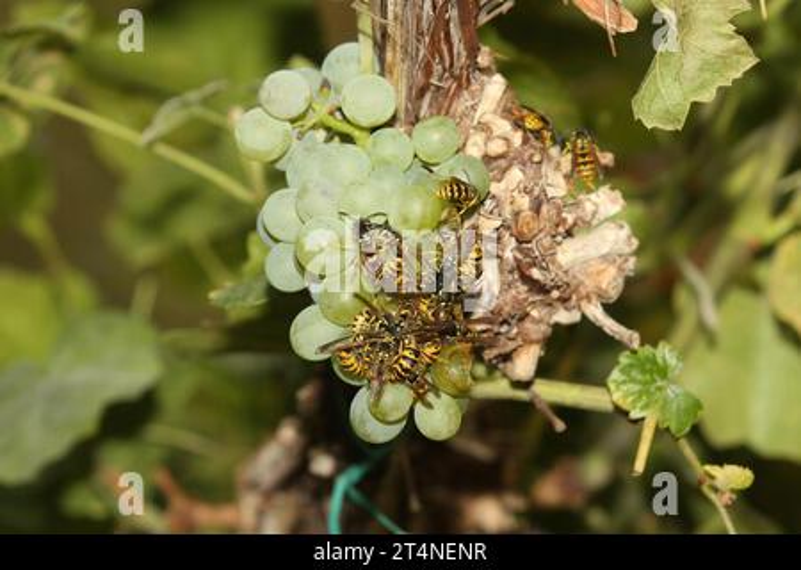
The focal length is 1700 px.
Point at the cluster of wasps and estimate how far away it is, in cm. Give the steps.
Position in the image: (406, 309)
Endpoints: (372, 398), (454, 177)
Apparent size = sqrt((454 - 372)^2 + (398 - 177)^2) = 236 px
Real size: about 5.9 cm
Distance = focal length * real size / apparent size = 1700 * 5.9 / 236 = 42.5 cm
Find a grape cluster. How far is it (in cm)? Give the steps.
Position in the image: (342, 200)
Endpoints: (328, 54), (399, 431)
Apparent size = sqrt((399 - 328)^2 + (431 - 54)^2) = 384 px
Real size: about 9.7 cm
Distance = focal length * real size / apparent size = 1700 * 9.7 / 384 = 42.9 cm
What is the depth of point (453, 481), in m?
0.57
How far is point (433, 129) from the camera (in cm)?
42.7
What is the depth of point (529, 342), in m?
0.45
